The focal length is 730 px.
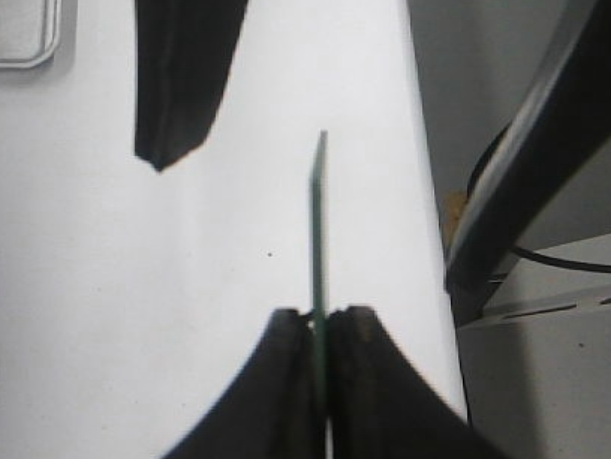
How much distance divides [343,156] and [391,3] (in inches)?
3.72

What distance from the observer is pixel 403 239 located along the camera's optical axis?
0.351m

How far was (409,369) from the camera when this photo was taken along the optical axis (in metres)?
0.102

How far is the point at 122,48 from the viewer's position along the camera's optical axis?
1.213 ft

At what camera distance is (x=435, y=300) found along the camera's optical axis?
344 millimetres

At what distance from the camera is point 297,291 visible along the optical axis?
34.0 cm

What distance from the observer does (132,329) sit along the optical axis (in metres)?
0.329

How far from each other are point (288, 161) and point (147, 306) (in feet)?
0.314

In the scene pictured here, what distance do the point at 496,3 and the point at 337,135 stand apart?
1.011 m

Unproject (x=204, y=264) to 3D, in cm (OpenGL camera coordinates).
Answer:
(-4.7, -1.6, -34.1)

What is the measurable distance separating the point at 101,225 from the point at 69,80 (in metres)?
0.078

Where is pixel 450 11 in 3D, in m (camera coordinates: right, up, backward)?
(0.249, 0.376, -1.247)

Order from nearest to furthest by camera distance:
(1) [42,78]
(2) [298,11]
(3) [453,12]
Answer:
(1) [42,78], (2) [298,11], (3) [453,12]

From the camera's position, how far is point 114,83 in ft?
1.194

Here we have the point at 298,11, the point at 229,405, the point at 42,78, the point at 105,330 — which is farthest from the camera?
the point at 298,11

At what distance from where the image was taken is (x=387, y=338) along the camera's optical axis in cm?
11.4

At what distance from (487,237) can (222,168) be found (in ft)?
0.825

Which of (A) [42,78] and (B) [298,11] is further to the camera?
(B) [298,11]

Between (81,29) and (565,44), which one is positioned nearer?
(565,44)

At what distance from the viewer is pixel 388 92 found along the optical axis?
37.4 centimetres

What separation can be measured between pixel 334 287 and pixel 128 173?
112 mm

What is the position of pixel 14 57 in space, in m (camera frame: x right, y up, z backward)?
(-0.143, 0.084, -0.361)

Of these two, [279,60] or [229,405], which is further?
[279,60]
